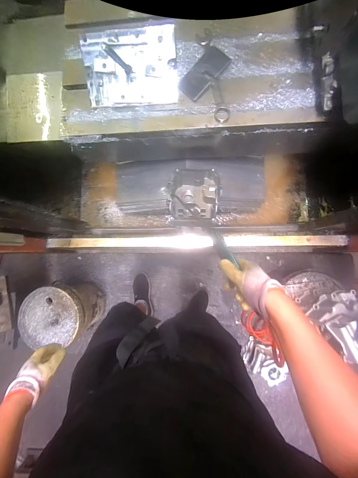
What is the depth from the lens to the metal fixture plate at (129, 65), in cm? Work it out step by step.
Edges: (84, 65), (176, 65)
True size parallel to the image plane: about 27.9 cm
Size in the image = 176 - 84 = 92 px
Focal length: about 230 px
Depth = focal length * true size / size in the image = 230 * 27.9 / 92 = 69.8 cm
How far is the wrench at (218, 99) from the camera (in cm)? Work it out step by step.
Edges: (214, 76), (223, 124)
True size parallel to the image plane: about 14.7 cm
Size in the image = sqrt((223 - 214)^2 + (124 - 76)^2) = 49 px
Depth = focal length * true size / size in the image = 230 * 14.7 / 49 = 69.0 cm
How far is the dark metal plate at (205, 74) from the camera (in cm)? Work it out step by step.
Edges: (222, 50), (186, 96)
True size parallel to the image plane: about 17.8 cm
Size in the image = sqrt((222 - 186)^2 + (96 - 50)^2) = 58 px
Depth = focal length * true size / size in the image = 230 * 17.8 / 58 = 70.6 cm
